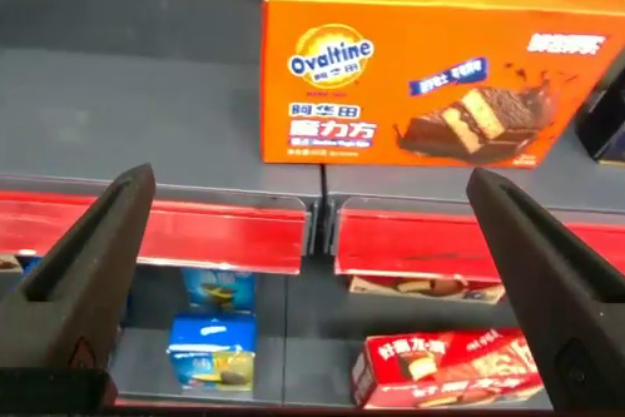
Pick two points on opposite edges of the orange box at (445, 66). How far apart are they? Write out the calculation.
Physical size ≈ 17.6 cm
Opposite edges: (260, 63), (606, 69)
Apparent size = √((606 − 260)² + (69 − 63)²) = 346 px
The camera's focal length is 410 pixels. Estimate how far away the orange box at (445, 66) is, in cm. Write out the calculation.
Depth = focal length × physical size / apparent size = 410 × 17.6 / 346 = 20.9 cm
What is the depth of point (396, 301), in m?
0.635
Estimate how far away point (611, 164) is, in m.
0.271
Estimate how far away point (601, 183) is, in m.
0.260
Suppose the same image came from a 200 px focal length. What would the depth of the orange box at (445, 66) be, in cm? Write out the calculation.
Depth = focal length × physical size / apparent size = 200 × 17.6 / 346 = 10.2 cm
